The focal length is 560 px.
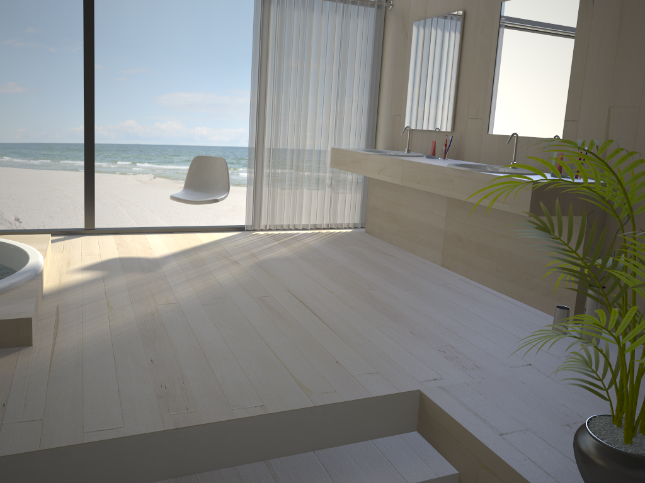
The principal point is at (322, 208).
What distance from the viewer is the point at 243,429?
1.88m

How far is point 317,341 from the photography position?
256cm

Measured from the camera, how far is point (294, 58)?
186 inches

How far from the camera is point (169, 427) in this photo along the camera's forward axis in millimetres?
1790

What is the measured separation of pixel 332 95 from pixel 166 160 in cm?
1038

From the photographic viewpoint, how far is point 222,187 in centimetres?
435

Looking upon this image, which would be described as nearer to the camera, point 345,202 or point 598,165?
point 598,165

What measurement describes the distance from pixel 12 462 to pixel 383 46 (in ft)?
14.4

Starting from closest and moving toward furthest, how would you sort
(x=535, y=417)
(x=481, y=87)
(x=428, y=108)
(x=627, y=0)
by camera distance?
(x=535, y=417) → (x=627, y=0) → (x=481, y=87) → (x=428, y=108)

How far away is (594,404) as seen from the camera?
6.97 feet

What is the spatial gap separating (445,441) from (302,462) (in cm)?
52

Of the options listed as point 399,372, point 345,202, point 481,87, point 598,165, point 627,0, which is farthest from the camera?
point 345,202

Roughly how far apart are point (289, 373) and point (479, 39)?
2764 millimetres

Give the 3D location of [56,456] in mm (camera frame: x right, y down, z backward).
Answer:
(-788, 738, -1651)

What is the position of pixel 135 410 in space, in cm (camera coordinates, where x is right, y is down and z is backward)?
(-63, 69, -188)

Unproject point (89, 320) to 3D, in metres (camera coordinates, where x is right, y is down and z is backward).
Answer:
(-1.11, 0.53, -2.65)

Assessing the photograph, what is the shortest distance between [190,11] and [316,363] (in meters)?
13.4

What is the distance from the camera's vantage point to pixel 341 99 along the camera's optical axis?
496 cm

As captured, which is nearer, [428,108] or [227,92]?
[428,108]

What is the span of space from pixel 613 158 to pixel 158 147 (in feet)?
42.2

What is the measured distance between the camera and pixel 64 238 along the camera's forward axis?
13.9ft

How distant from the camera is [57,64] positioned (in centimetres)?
1315

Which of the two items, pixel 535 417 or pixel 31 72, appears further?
pixel 31 72
